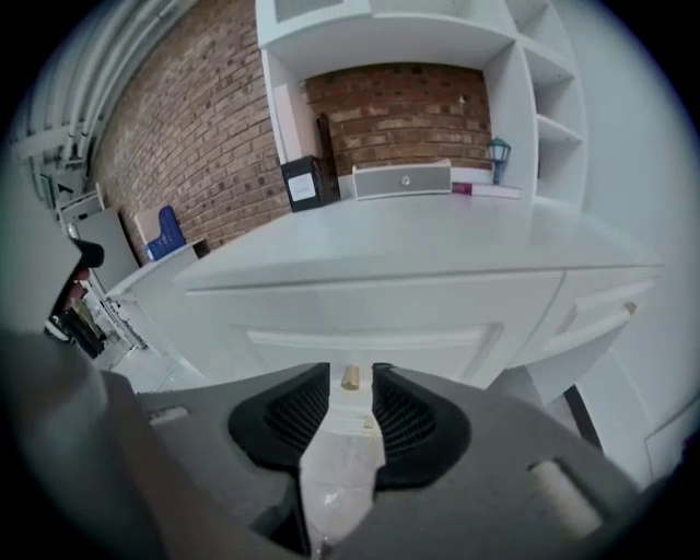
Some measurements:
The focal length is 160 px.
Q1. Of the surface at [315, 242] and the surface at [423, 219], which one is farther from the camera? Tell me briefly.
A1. The surface at [423, 219] is the farther one.

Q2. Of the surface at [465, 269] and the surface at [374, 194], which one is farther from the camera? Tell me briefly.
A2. The surface at [374, 194] is the farther one.

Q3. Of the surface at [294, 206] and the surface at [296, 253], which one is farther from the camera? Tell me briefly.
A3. The surface at [294, 206] is the farther one.

